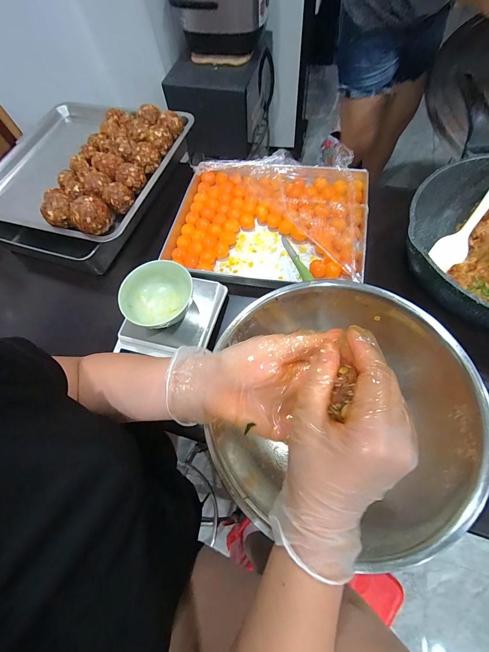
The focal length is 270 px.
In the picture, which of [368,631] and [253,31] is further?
[253,31]

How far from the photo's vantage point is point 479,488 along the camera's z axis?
26.9 cm

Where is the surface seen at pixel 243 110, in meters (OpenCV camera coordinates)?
(-0.005, -0.882, 1.124)

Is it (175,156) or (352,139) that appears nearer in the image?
(175,156)

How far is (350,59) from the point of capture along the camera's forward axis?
90.6 cm

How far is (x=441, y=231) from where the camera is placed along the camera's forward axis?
0.532m

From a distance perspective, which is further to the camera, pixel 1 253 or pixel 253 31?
pixel 253 31

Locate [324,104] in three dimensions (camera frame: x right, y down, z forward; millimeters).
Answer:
(627, -1746, 2159)

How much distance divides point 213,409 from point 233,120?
1.299 meters

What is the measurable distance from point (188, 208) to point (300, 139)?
5.106ft

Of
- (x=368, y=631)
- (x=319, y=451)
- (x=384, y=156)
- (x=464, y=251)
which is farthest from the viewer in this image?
(x=384, y=156)

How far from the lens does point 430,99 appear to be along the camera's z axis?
937 millimetres

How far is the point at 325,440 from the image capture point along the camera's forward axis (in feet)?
0.576

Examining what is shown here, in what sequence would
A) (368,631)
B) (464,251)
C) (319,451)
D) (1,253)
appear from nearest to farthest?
(319,451) → (368,631) → (464,251) → (1,253)

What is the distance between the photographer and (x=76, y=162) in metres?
0.565

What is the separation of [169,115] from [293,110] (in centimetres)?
139.4

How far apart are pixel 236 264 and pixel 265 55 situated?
1.251m

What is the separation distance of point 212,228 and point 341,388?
0.470 meters

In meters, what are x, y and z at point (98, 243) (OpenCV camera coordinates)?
(-0.265, -0.150, 0.497)

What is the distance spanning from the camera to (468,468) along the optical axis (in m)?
0.290

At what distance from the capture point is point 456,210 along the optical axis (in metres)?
0.536

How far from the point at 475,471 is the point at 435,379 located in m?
0.106

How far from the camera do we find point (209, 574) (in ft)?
1.189
